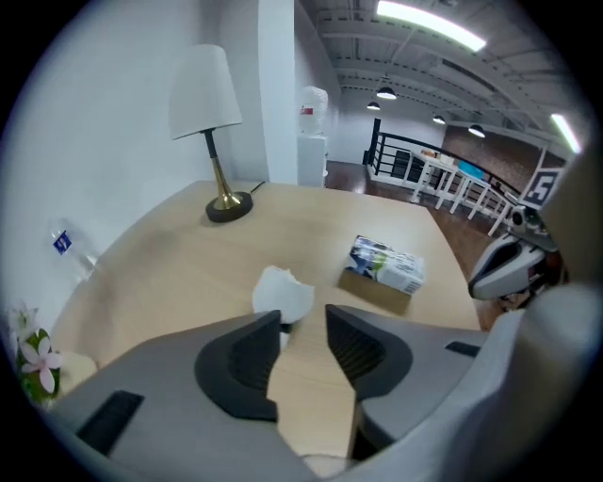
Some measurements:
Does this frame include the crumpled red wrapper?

no

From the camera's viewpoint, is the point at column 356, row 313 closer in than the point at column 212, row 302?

yes

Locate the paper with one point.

column 284, row 294

